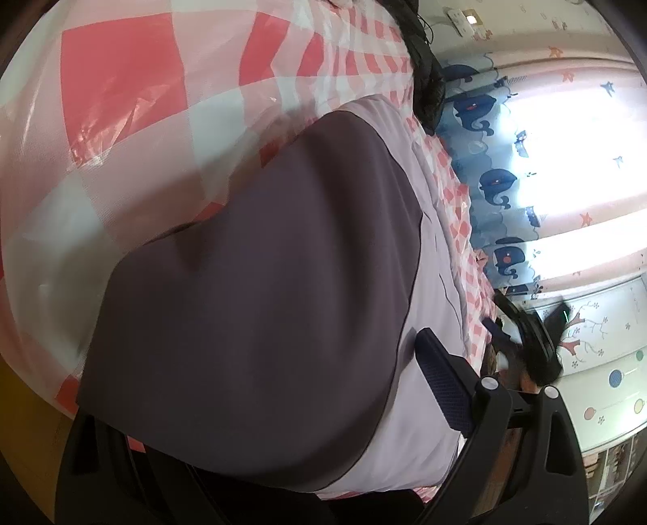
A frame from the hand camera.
- measured distance the surface at (504, 227) to the surface at (180, 115) (centimetres): 151.8
- measured distance the surface at (488, 268) to the surface at (527, 300) (centimetres): 50.2
- measured distance the surface at (151, 130) to the surface at (453, 127) (centimetres): 120.0
